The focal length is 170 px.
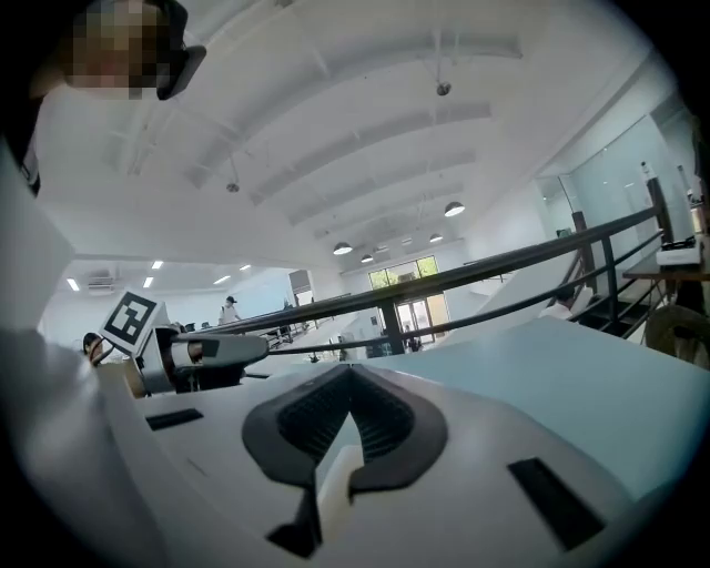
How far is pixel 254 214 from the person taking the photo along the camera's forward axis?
3.979 meters

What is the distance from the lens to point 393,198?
16.275ft

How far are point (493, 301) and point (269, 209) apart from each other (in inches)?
216.85

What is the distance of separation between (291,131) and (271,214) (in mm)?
2673

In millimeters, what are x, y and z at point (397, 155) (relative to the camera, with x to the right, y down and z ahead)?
(1023, -2986, 3386)

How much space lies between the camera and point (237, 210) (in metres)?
3.523

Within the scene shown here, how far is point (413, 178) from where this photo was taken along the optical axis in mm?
4119

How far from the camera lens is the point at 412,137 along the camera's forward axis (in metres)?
2.827

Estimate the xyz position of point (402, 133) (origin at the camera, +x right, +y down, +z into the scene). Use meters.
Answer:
(0.975, -3.036, 2.721)

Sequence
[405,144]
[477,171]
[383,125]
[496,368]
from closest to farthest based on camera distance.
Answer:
1. [496,368]
2. [383,125]
3. [405,144]
4. [477,171]

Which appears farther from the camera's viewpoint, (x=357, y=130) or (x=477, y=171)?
(x=477, y=171)

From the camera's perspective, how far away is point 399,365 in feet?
1.839

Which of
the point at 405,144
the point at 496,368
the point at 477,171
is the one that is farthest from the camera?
the point at 477,171

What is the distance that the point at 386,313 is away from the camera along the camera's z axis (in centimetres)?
75.2

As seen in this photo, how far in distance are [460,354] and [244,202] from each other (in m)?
4.922

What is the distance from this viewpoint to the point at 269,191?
360.4 centimetres

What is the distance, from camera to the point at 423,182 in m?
4.333

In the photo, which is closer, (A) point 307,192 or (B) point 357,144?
(B) point 357,144

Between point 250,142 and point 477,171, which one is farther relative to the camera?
point 477,171

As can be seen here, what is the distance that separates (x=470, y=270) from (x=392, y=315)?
0.401 m

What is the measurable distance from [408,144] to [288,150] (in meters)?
2.575

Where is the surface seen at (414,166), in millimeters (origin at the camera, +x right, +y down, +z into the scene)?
(1587, -3043, 3823)

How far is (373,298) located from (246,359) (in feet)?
2.114
